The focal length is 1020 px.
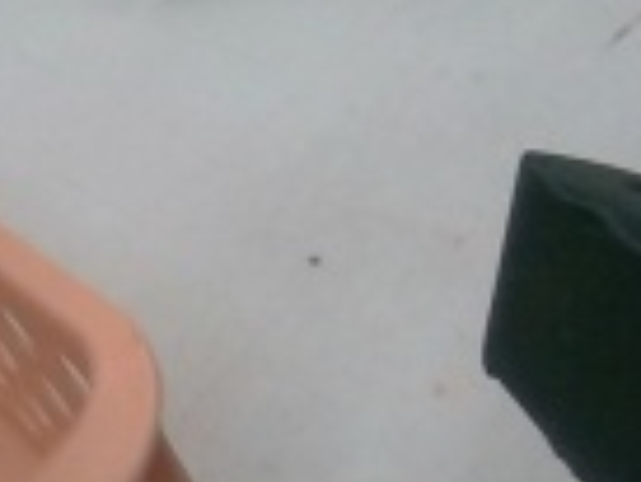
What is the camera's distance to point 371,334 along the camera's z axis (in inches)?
8.30

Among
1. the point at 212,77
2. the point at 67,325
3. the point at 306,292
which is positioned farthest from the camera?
the point at 212,77

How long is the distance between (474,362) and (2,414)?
9.7 cm

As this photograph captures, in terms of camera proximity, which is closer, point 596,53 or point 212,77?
point 596,53

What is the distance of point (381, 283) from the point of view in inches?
8.65

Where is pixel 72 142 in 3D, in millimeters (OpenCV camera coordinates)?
(-68, -28, 276)

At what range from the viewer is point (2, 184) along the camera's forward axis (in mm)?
270

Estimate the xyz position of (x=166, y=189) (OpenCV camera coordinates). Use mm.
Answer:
(-39, -13, 254)

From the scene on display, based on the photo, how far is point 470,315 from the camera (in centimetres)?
21.0

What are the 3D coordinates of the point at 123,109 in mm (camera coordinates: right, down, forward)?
(-55, -37, 281)

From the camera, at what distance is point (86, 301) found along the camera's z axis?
0.378ft

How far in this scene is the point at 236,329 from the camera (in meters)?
0.219

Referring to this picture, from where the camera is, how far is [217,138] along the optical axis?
263 millimetres

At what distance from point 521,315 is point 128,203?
160 millimetres

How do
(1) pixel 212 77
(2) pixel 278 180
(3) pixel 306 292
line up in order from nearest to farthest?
(3) pixel 306 292, (2) pixel 278 180, (1) pixel 212 77

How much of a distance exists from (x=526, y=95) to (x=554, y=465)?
3.76 inches

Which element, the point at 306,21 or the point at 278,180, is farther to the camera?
the point at 306,21

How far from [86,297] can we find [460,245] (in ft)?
0.393

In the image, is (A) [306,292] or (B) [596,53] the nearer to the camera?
(A) [306,292]

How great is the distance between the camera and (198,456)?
198mm

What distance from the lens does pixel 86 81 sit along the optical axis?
29.5cm

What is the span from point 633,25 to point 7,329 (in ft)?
0.566
